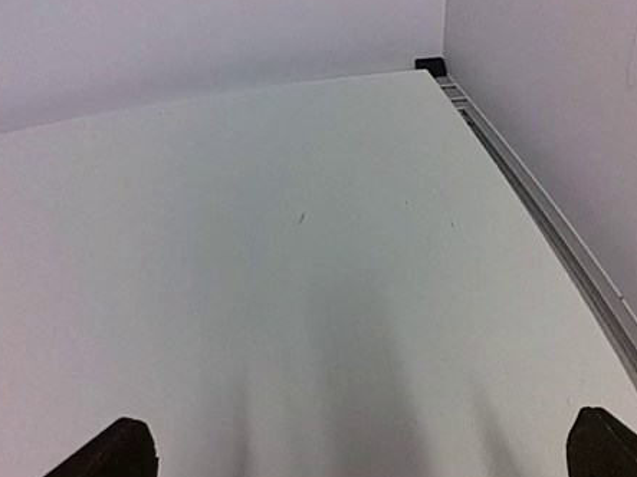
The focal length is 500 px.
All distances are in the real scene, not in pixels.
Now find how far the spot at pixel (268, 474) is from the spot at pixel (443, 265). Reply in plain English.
The 3D distance between the spot at pixel (443, 265) and the spot at pixel (268, 474) comes to 142 mm.
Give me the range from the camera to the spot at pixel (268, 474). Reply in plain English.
From the viewpoint of this photo, the spot at pixel (268, 474) is 183 mm away.
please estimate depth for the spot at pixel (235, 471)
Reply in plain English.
Looking through the camera, the spot at pixel (235, 471) is about 185 mm away.
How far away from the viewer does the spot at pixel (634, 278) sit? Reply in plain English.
The image puts the spot at pixel (634, 278) at a depth of 228 mm.
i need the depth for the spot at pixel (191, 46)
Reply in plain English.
The spot at pixel (191, 46) appears at a camera distance of 445 mm.
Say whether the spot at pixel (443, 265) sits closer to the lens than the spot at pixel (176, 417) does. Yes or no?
No.
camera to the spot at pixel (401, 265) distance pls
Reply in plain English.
The camera sees the spot at pixel (401, 265) at a depth of 265 mm.
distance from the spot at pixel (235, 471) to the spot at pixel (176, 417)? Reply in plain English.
As the crow flies, the spot at pixel (235, 471) to the spot at pixel (176, 417) is 38 mm.
